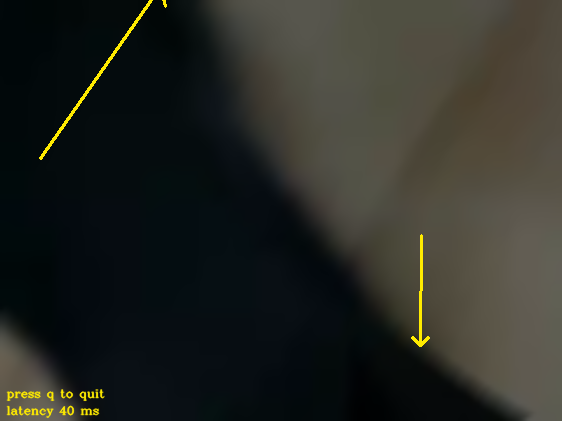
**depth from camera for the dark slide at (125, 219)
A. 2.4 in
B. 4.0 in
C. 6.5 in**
C

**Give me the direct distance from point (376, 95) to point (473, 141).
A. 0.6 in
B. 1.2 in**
B

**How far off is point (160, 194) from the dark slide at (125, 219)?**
0.5 in

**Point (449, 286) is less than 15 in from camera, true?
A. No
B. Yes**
B

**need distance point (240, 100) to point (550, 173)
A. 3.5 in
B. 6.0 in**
A

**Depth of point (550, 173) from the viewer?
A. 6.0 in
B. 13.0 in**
A

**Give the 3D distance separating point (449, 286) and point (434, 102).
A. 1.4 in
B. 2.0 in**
B

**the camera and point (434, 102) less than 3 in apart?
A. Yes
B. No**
B

